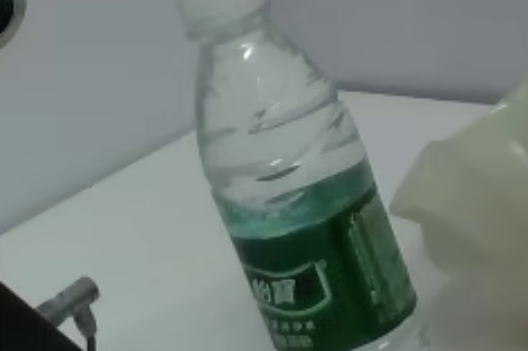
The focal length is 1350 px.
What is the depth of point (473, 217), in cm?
56.6
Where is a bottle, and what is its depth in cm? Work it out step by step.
Pixel: (283, 150)
Edges: (219, 213), (366, 158)
Size in the image = sqrt((366 - 219)**2 + (213 - 158)**2) = 157 px
Real size ~ 5.8 cm
Distance = focal length * real size / size in the image = 1350 * 5.8 / 157 = 49.9 cm
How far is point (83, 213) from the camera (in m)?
0.92
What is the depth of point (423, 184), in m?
0.57
